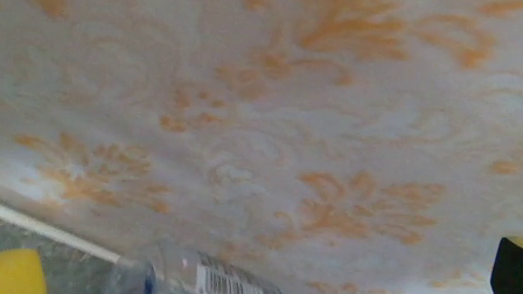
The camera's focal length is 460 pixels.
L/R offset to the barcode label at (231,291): 13 millimeters left
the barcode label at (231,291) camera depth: 170 millimeters
